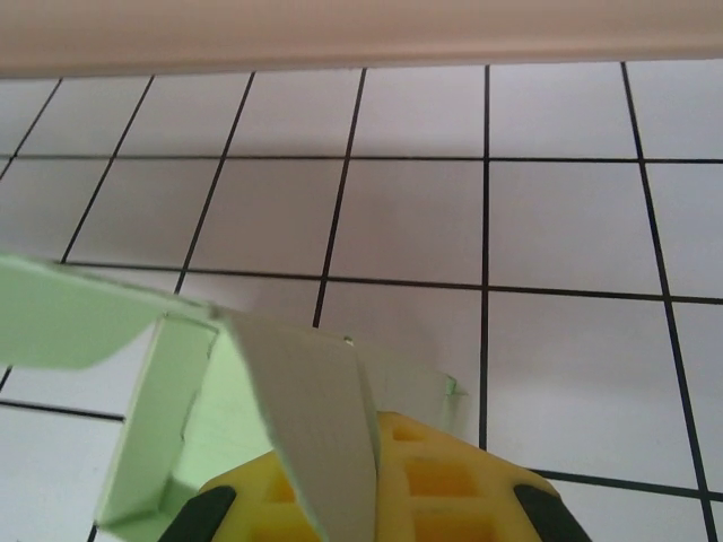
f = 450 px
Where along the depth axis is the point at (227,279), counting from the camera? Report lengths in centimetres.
Close to 30 centimetres.
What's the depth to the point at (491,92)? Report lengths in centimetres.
Looks like 34 centimetres.
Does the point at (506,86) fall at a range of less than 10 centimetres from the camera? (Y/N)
N
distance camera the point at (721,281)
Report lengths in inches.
It's roughly 10 inches from the lens.
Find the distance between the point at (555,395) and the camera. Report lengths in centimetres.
About 23 centimetres.
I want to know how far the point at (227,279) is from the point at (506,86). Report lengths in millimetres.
Estimated: 254 millimetres.
